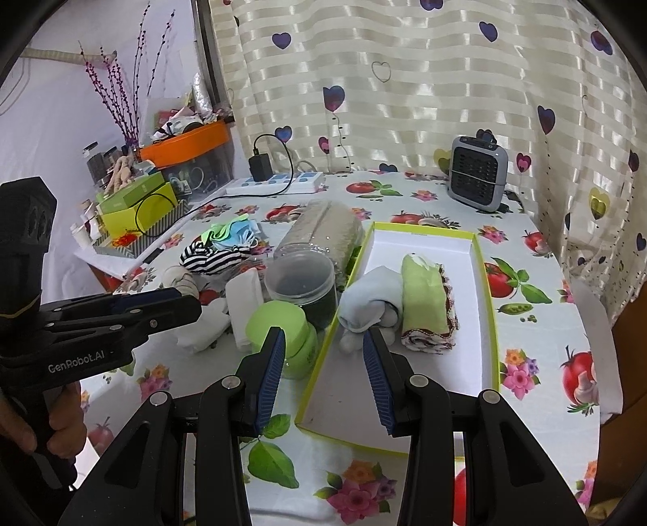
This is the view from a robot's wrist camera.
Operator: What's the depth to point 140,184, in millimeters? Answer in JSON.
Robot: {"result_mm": 499}
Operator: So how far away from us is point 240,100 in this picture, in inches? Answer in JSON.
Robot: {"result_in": 21.9}
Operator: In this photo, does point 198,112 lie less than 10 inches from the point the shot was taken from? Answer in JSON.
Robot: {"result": false}
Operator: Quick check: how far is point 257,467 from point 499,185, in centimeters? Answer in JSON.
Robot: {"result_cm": 52.4}
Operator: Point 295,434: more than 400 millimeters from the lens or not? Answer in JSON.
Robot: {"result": false}
